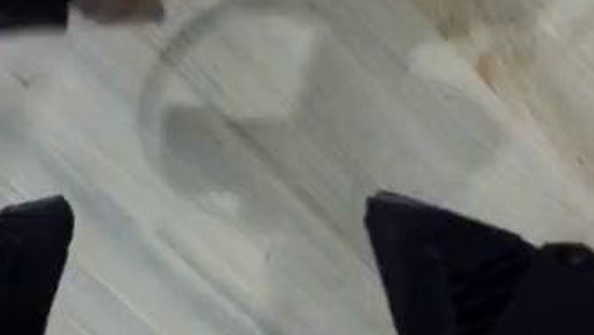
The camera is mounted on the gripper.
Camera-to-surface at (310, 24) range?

roughly 411 millimetres

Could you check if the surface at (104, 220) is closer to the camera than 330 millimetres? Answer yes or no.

no

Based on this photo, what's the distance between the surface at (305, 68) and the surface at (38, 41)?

roughly 172 millimetres

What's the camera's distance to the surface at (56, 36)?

roughly 402 millimetres

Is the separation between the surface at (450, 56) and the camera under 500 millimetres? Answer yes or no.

yes

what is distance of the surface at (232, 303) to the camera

roughly 463 millimetres

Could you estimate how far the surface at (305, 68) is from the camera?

roughly 419 millimetres

